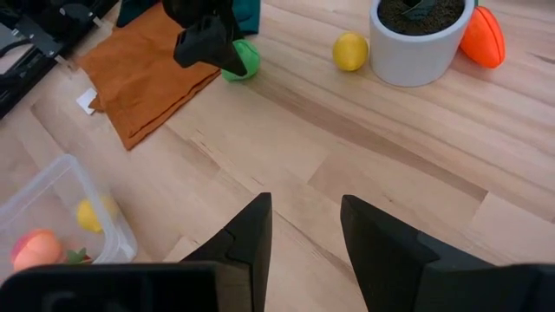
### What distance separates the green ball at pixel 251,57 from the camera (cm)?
It's about 38.0 centimetres away.

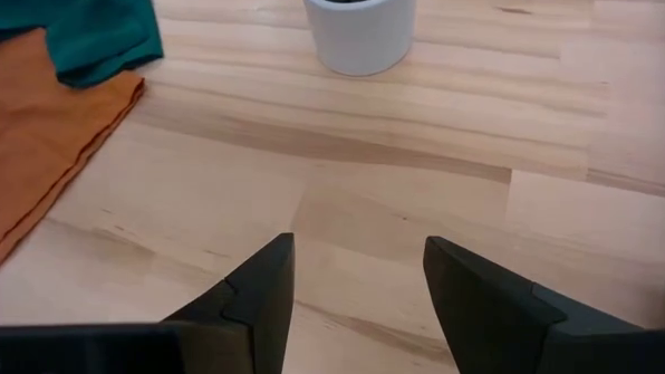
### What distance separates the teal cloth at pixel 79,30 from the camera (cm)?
It's about 40.9 centimetres away.

